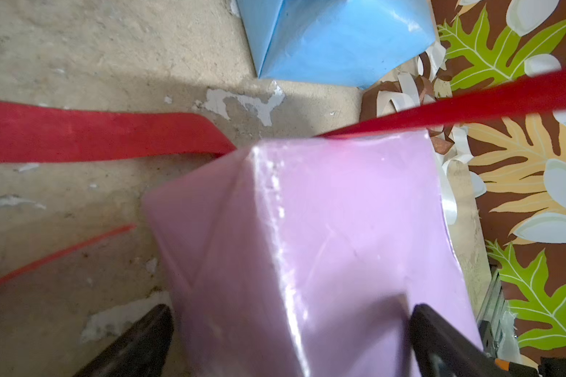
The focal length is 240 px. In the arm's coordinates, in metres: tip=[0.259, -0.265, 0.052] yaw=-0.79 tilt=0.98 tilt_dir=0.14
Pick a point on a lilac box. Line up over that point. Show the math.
Lilac box: pixel (325, 230)
Going straight down, the gripper lands at: (294, 319)
Error right in the picture ≈ -0.016 m, ignoring height (the point only appears right of the landing spot because of the viewpoint)
Error up in the picture ≈ 0.030 m
Picture right, in the arm's axes = (cos(yaw), sin(yaw)) = (cos(-0.79), sin(-0.79)) = (0.704, -0.710)
Picture up, in the arm's axes = (-sin(yaw), cos(yaw)) = (0.710, 0.704)
Move = error right · picture right + error up · picture up = -0.016 · (0.704, -0.710) + 0.030 · (0.710, 0.704) = (0.010, 0.032) m
Target = tip + move = (0.259, -0.265) + (0.010, 0.032) = (0.269, -0.233) m
Distance to move = √(0.010² + 0.032²) = 0.034 m
Lined up before moving (within 0.02 m)? 0.034 ≥ 0.02, so no
